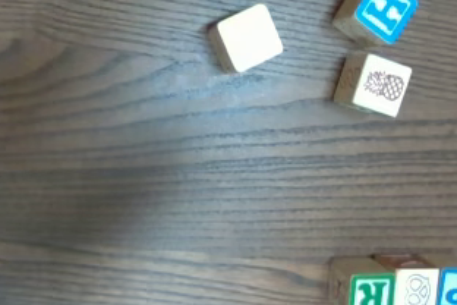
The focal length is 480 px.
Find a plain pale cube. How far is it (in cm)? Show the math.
Location: (243, 35)
Opposite edges: (234, 14), (257, 65)
Span in pixels = sqrt((257 - 234)^2 + (65 - 14)^2) = 56 px
Physical span ≈ 3.0 cm
Distance = focal length * physical span / span in pixels = 480 * 3.0 / 56 = 25.7 cm
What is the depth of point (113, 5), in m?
0.28
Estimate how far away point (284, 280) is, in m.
0.32
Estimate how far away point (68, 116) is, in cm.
28.7
